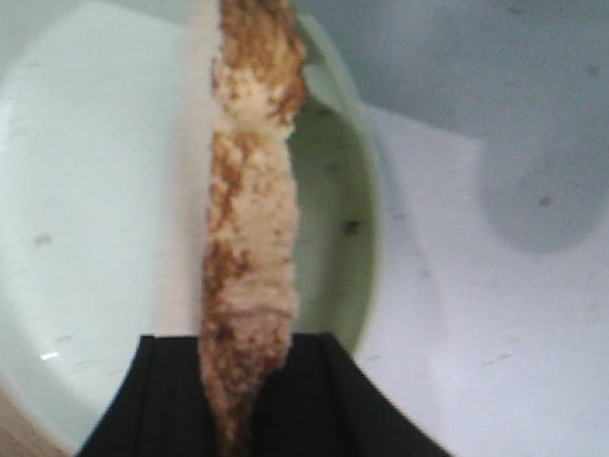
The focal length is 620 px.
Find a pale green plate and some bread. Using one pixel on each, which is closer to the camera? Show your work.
Pale green plate: at (61, 123), depth ≈ 24.5 cm
Bread: at (259, 85), depth ≈ 9.0 cm
Comparison: 9.0 < 24.5
Answer: bread
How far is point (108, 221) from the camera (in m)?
0.238
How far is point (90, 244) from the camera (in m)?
0.244
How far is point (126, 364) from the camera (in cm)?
24.0
